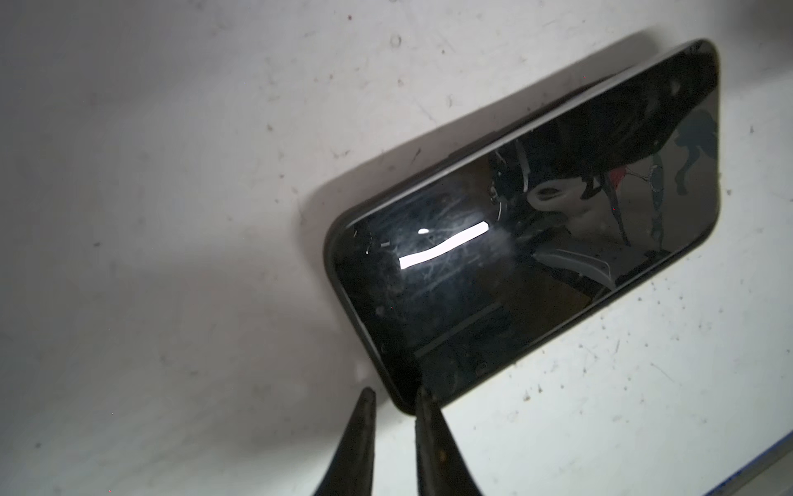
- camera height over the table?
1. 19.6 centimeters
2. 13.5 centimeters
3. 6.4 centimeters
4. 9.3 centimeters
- 4. 9.3 centimeters
